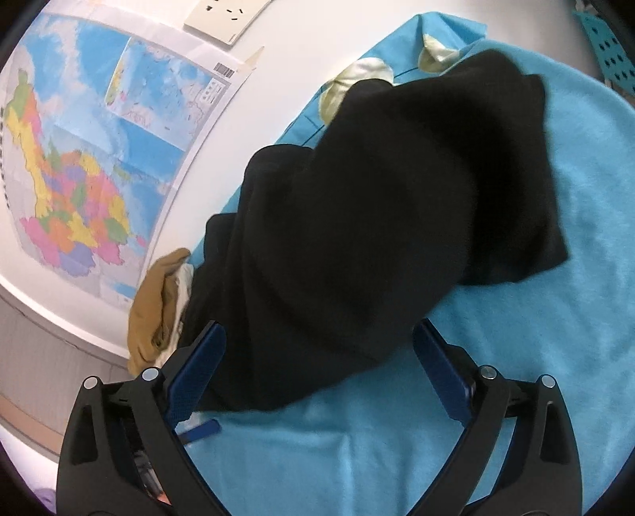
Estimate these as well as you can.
Which has more distance from the camera: the tan garment at (153, 306) or the spot at (184, 111)?
The tan garment at (153, 306)

Which is nearer in depth, the spot at (296, 439) or the spot at (254, 418)?
The spot at (296, 439)

Between the spot at (336, 405) and the spot at (466, 411), which is at greater depth?
The spot at (336, 405)

What is the distance between the camera and the spot at (143, 237) (centimeters)?
45.3 cm

i need the depth for the spot at (198, 264)
In centimeters, please.
50.6 cm

